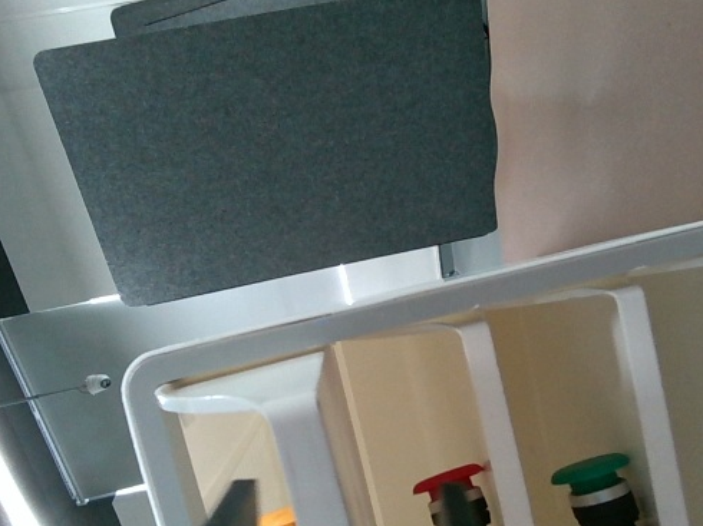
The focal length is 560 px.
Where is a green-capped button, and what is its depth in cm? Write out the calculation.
Location: (587, 476)
Opposite edges: (561, 484), (625, 465)
Size in the image = √((625 − 561)² + (484 − 465)²) = 67 px
True size ≈ 3.1 cm
Depth = focal length × true size ÷ size in the image = 560 × 3.1 ÷ 67 = 25.9 cm
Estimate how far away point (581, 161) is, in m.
0.429
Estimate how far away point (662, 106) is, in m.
0.321
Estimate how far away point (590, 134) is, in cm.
40.9
